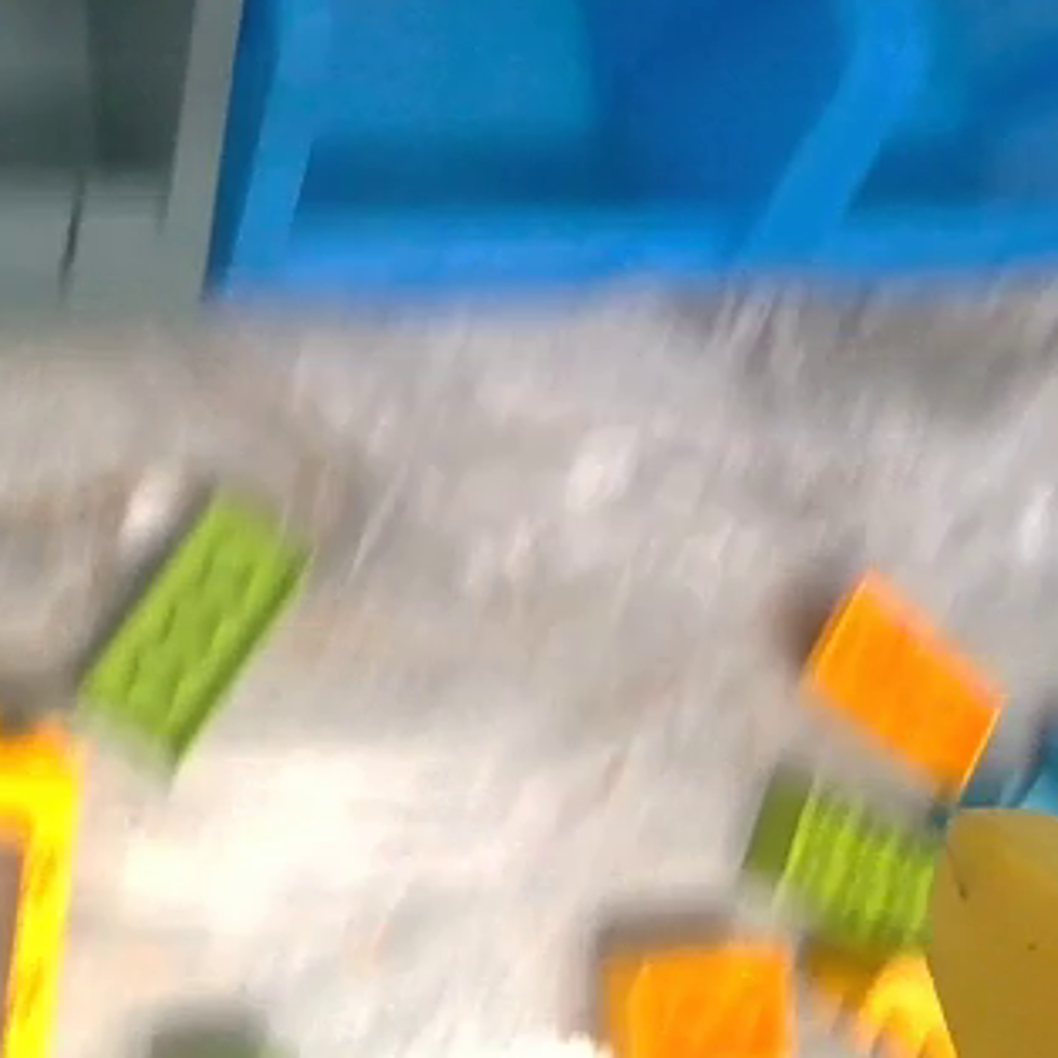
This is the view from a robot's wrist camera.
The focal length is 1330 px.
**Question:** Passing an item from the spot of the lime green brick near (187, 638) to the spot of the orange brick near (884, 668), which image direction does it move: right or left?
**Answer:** right

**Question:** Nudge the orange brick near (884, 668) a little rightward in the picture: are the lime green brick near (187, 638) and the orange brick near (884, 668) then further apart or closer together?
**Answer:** further apart

